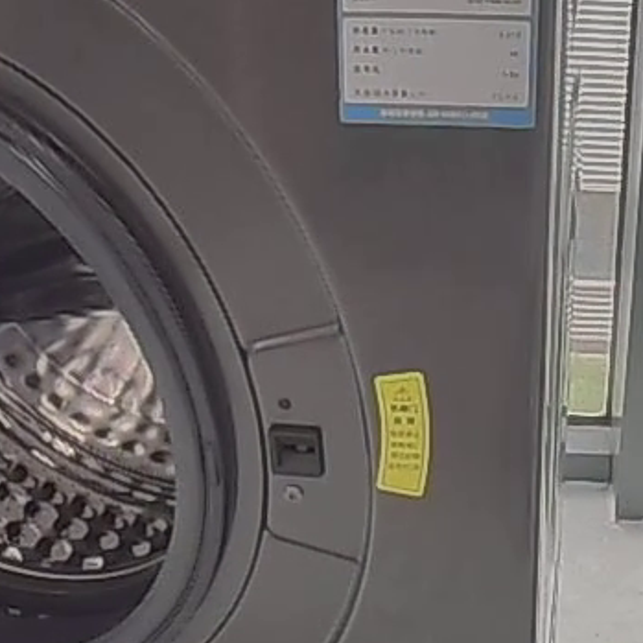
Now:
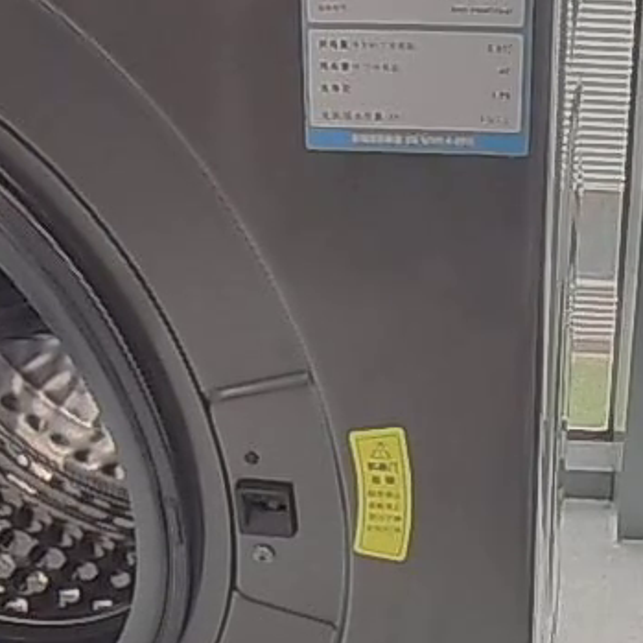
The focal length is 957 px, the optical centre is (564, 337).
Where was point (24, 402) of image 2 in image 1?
[48, 381]
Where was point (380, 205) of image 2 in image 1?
[404, 172]
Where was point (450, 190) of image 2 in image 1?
[464, 169]
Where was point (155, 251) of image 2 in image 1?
[202, 215]
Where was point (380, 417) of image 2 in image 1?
[402, 363]
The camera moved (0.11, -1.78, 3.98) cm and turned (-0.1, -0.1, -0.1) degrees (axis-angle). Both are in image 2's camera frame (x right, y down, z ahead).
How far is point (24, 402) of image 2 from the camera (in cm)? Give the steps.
Match in image 1: (48, 381)
Lens distortion: too large to triangulate
Depth by eye ≈ 64.2 cm
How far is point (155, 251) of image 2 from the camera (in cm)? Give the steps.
Match in image 1: (202, 215)
Lens distortion: too large to triangulate
Depth by eye ≈ 30.1 cm
